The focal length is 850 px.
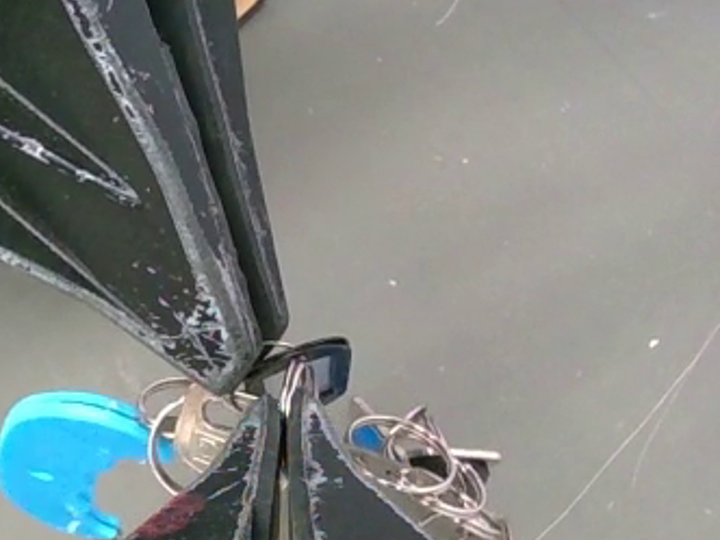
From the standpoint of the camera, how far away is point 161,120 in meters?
0.13

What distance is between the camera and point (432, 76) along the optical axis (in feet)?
2.04

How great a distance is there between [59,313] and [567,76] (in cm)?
38.9

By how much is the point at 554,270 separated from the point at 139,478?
0.928ft

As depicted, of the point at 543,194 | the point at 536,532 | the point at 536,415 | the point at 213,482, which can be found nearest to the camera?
the point at 213,482

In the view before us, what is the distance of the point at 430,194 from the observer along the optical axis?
570 millimetres

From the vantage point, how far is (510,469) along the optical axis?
1.574ft

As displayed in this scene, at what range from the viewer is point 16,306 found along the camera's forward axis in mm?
515

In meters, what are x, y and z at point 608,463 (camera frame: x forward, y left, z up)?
(0.484, -0.139, -0.109)

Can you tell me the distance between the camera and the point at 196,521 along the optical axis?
0.295ft

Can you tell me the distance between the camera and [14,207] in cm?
14.8

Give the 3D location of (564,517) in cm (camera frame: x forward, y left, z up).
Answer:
(46.8, -11.2, -13.6)

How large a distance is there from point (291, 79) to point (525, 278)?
221 mm

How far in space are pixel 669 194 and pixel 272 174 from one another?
264 millimetres

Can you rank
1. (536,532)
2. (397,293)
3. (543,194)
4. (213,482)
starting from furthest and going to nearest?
(543,194)
(397,293)
(536,532)
(213,482)

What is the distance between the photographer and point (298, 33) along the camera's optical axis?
2.085ft

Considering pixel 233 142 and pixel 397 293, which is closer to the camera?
pixel 233 142

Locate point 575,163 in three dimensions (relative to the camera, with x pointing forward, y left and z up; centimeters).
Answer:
(58.7, -14.5, 7.1)

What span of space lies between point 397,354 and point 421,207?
108 mm

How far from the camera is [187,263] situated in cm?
13.6

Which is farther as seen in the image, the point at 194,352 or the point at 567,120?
the point at 567,120

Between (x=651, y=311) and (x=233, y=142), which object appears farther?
(x=651, y=311)

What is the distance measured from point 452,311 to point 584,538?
0.15 metres
